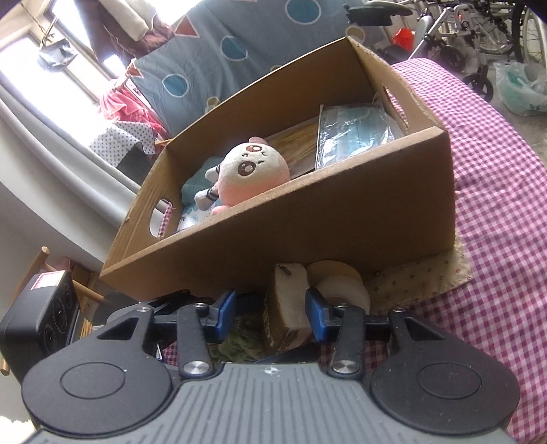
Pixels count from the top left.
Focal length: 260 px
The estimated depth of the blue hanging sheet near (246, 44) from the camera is 128.9 centimetres.
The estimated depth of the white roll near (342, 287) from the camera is 17.4 centimetres.
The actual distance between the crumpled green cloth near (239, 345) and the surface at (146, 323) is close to 13.2 centimetres.
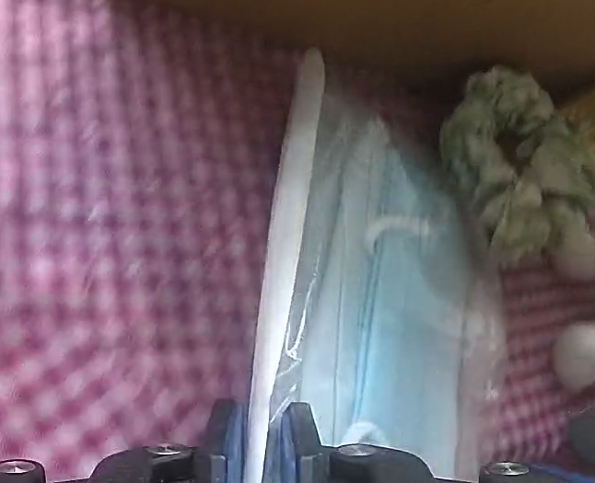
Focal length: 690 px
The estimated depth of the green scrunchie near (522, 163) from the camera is 27.6 centimetres.
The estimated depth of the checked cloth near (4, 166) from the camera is 16.8 centimetres.
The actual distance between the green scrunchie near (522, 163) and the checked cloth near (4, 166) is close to 20.3 centimetres.
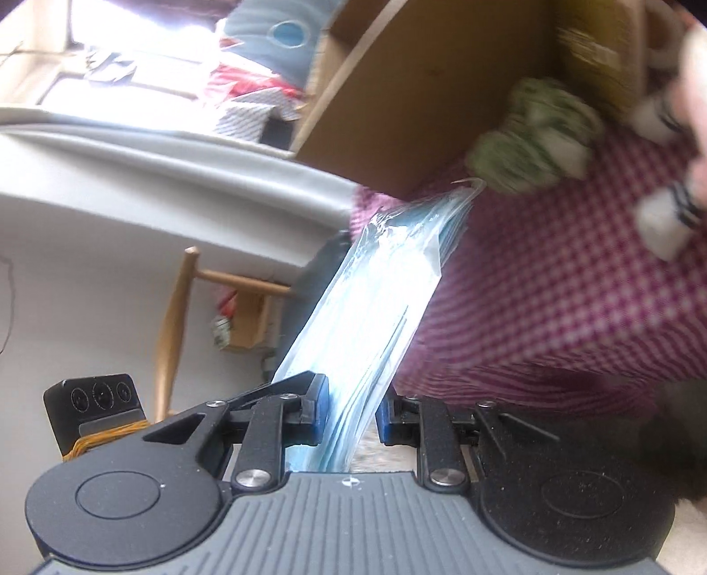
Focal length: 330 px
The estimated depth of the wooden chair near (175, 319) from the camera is 74.8 centimetres.
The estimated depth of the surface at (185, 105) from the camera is 191.1 centimetres.
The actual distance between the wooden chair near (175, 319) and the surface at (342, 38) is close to 71.4 centimetres.
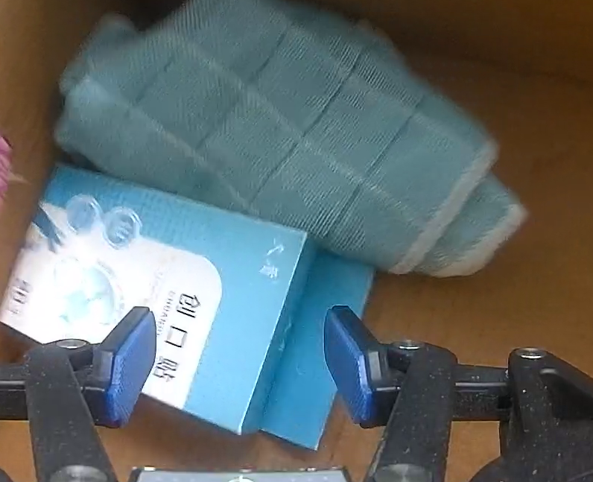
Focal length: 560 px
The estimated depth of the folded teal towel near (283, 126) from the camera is 18.8 centimetres.
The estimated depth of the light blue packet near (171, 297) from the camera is 18.0 centimetres.
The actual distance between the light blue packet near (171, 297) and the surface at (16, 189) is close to 7.3 centimetres.
